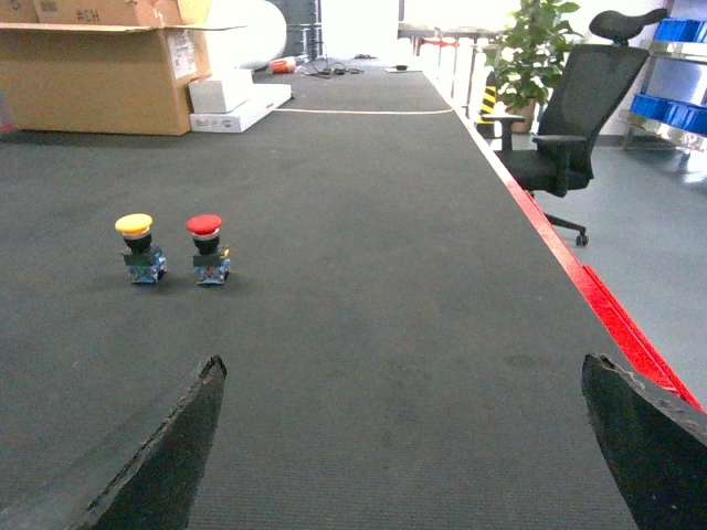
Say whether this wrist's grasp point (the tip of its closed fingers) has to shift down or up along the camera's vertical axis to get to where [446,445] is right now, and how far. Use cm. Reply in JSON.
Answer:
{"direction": "down", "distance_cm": 11.0}

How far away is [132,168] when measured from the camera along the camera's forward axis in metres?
0.920

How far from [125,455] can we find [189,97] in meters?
1.257

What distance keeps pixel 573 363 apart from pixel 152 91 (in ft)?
3.629

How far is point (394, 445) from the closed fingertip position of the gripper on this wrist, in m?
0.266

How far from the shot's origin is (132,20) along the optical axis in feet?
3.385

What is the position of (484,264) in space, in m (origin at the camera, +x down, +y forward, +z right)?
(-0.013, 0.595, 0.165)

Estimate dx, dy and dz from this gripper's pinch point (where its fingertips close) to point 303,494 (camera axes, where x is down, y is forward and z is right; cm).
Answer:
(13.1, 20.8, -5.0)

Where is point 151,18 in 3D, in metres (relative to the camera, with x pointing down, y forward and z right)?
(-0.618, 1.061, -0.504)

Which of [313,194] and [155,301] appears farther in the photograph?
[313,194]

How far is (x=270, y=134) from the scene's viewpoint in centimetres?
116.3

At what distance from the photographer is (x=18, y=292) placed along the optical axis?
517 millimetres

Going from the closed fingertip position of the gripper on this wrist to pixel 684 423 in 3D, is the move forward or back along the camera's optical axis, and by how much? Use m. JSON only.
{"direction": "back", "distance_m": 0.024}

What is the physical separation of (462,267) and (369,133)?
715 millimetres

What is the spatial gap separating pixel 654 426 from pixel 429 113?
144.7 cm

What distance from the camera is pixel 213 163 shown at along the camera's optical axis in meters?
0.950

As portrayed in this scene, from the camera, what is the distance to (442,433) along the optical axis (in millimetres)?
353

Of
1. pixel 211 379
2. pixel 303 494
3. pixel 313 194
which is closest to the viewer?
pixel 211 379

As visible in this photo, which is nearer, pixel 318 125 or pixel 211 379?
pixel 211 379

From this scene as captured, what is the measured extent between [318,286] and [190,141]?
2.452ft

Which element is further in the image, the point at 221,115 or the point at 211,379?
the point at 221,115

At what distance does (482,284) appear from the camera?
1.808ft

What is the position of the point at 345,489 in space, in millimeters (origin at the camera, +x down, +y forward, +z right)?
(152, 312, -12)

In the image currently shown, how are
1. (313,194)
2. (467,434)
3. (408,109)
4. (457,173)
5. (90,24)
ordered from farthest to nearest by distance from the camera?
(408,109), (90,24), (457,173), (313,194), (467,434)

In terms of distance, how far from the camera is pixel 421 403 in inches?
14.92

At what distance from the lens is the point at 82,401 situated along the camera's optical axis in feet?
1.233

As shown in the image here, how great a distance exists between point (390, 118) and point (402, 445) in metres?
1.171
